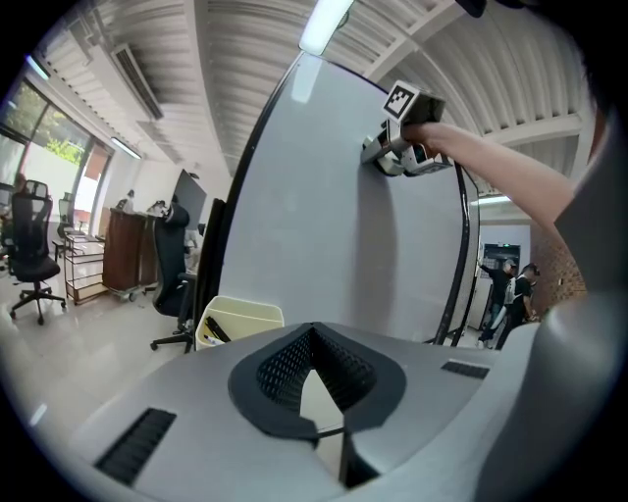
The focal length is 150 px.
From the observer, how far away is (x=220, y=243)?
234 millimetres

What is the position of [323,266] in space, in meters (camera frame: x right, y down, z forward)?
(0.020, 0.034, 0.294)

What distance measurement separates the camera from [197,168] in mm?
2224

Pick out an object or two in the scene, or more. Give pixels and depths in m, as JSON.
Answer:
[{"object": "whiteboard", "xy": [324, 217], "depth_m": 0.292}]

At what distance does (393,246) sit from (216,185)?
119.43 inches

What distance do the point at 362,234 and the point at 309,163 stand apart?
0.626 ft

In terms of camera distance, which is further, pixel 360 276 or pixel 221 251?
pixel 360 276

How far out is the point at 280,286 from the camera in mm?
271

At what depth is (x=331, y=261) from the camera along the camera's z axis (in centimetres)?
29.9

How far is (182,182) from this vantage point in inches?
51.98

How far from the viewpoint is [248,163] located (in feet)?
0.793

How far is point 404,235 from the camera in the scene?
361mm

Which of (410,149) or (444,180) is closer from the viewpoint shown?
(410,149)

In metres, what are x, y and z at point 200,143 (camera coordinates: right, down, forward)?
(-2.169, -2.043, 2.069)

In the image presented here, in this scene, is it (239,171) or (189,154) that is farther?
(189,154)

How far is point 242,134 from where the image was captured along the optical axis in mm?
2030

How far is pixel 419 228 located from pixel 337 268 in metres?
0.293

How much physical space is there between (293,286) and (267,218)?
0.139 m
